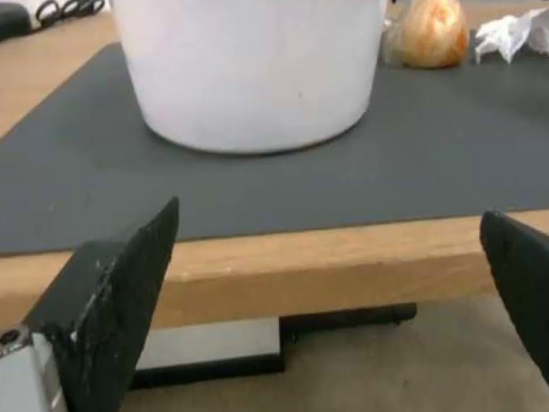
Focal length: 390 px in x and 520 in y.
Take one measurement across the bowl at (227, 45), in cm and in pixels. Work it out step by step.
Real size ≈ 17.4 cm
Edges: (121, 44), (378, 48)
Size in pixels = √((378 − 121)² + (48 − 44)²) = 257 px
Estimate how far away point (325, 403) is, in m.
1.067
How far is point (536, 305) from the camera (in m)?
0.097
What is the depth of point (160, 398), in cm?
109.0
